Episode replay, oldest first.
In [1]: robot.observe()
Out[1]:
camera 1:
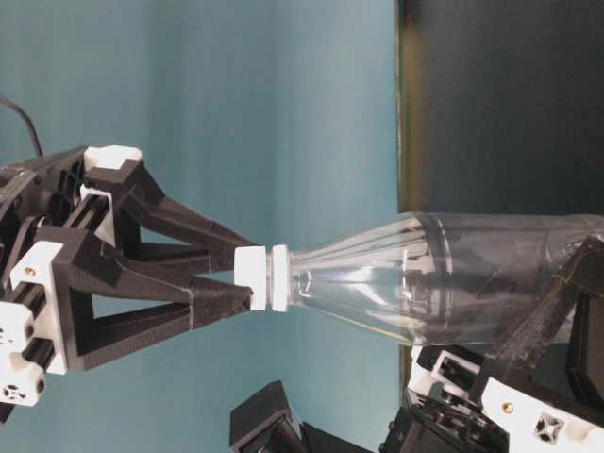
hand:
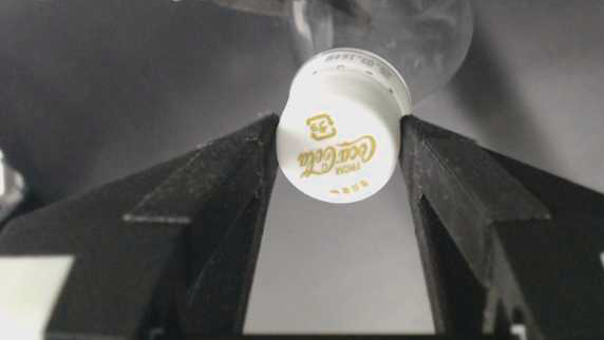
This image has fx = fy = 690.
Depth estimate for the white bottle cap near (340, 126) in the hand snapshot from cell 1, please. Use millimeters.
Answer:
159
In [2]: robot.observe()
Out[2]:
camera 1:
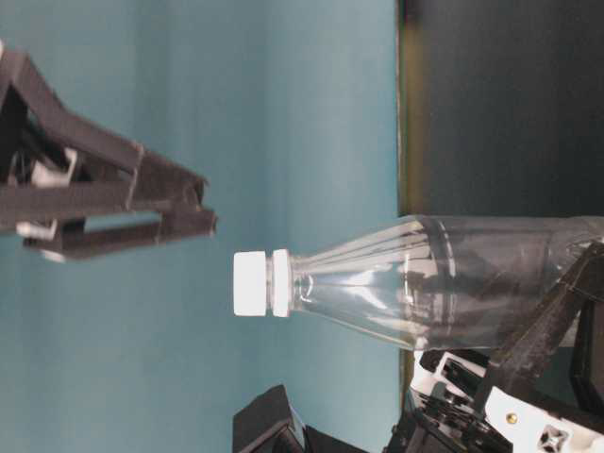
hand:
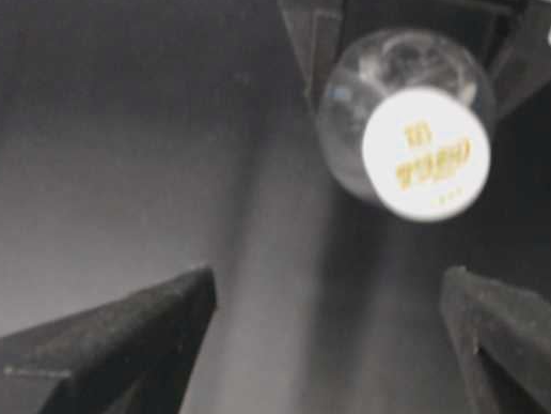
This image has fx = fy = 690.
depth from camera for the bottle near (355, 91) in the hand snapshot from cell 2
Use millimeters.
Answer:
241
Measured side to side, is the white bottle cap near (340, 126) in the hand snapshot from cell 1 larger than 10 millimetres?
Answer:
yes
